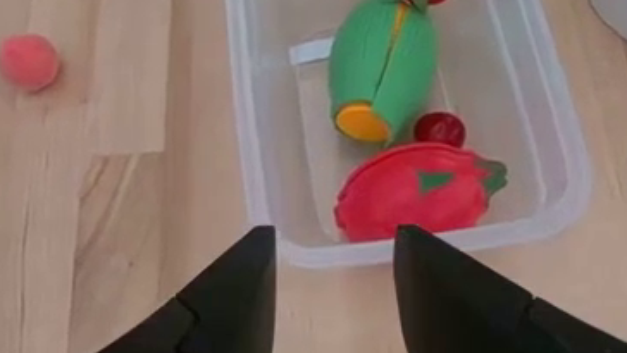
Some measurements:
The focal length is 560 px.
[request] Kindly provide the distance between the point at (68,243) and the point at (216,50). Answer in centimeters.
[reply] They're about 13.3 centimeters apart.
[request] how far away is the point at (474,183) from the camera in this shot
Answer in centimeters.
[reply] About 23.9 centimeters.
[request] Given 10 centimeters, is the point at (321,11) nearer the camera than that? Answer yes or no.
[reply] No
